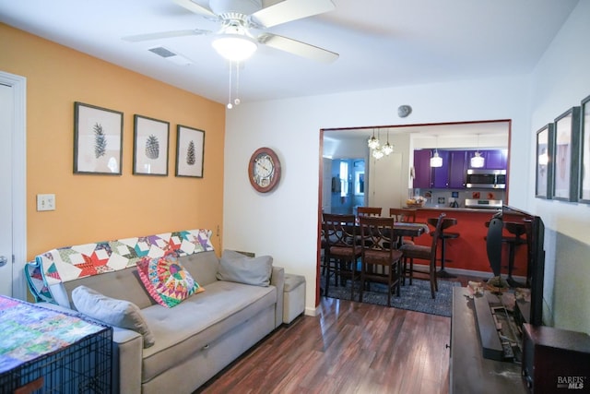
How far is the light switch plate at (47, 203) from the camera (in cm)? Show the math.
Endpoints: (36, 202), (55, 202)
Real span ≈ 13.9 cm
Apparent span = 55 - 36 = 19 px
Focal length ≈ 350 px
Distance = focal length · real span / apparent span = 350 · 13.9 / 19 = 256.1 cm
